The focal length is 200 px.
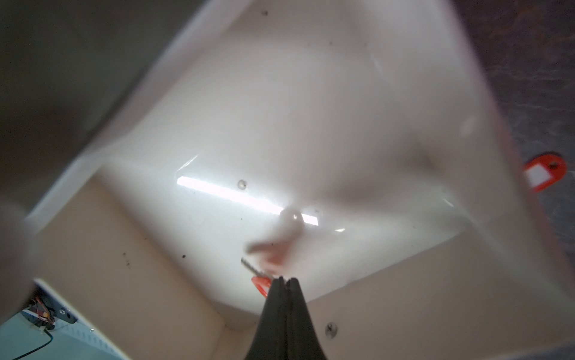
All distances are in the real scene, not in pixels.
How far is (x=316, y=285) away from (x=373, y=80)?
0.418ft

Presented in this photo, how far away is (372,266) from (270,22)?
145 millimetres

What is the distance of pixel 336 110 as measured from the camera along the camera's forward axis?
0.345ft

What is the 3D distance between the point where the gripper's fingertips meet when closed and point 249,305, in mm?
86

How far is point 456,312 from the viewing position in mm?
97

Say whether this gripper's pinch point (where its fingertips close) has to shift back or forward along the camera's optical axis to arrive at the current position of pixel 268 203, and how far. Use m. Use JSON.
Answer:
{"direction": "forward", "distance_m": 0.034}

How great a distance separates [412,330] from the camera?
0.336 feet

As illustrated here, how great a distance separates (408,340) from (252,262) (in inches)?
3.90

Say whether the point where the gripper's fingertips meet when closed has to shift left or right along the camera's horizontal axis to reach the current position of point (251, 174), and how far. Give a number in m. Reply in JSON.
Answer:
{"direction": "left", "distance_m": 0.020}

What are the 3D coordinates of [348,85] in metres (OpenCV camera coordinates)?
(0.032, -0.042, 0.101)

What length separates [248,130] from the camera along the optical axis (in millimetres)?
115

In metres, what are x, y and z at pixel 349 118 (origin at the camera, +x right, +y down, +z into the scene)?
(0.034, -0.028, 0.106)

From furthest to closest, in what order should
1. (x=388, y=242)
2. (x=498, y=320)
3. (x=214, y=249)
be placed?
(x=214, y=249)
(x=388, y=242)
(x=498, y=320)

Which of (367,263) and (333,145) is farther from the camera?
(367,263)

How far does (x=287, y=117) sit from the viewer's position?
0.110m

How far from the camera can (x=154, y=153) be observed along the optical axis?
129 millimetres

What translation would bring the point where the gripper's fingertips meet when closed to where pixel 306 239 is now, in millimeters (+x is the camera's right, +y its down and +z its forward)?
(14, -11, 39)

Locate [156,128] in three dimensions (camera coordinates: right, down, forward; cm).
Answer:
(-7.7, -2.7, 12.3)

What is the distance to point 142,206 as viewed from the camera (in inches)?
5.66

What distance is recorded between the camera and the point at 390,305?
0.383ft

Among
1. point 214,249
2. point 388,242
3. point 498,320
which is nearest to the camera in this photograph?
point 498,320

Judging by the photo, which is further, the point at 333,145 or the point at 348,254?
the point at 348,254

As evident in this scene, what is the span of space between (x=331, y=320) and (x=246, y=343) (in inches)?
3.06

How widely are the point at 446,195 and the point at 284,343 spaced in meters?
0.111

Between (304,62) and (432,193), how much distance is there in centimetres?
9.6

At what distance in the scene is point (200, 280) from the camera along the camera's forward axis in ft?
0.526

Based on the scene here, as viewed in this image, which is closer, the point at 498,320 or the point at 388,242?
the point at 498,320
